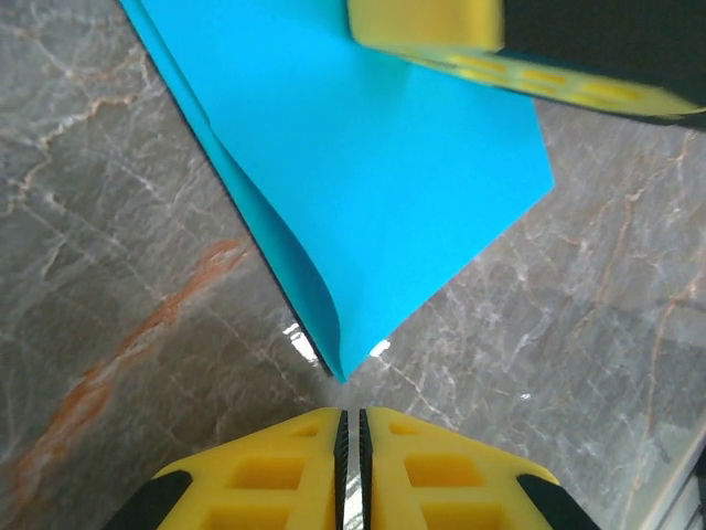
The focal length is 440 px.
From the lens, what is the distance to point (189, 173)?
3.05 inches

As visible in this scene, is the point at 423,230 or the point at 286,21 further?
the point at 423,230

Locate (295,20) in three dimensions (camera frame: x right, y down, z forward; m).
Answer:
(-0.010, -0.048, 0.085)

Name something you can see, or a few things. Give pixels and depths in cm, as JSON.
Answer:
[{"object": "table", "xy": [122, 221], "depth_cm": 7.2}]

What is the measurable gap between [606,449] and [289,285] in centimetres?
16.3

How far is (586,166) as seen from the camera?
14.8 centimetres

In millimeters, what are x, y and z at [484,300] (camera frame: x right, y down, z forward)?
(40, 10, 125)

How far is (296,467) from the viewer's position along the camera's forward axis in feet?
0.230

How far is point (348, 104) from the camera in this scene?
93mm

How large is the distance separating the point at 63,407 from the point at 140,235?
0.100ft

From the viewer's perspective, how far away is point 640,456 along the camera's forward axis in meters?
0.195

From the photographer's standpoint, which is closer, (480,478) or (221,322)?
(480,478)

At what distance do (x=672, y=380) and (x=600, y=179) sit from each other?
12.1 centimetres

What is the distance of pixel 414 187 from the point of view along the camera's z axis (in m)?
0.105

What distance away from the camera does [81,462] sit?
72 mm

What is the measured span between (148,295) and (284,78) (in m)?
0.048

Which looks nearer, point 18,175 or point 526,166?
point 18,175

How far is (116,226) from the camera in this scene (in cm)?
7.2
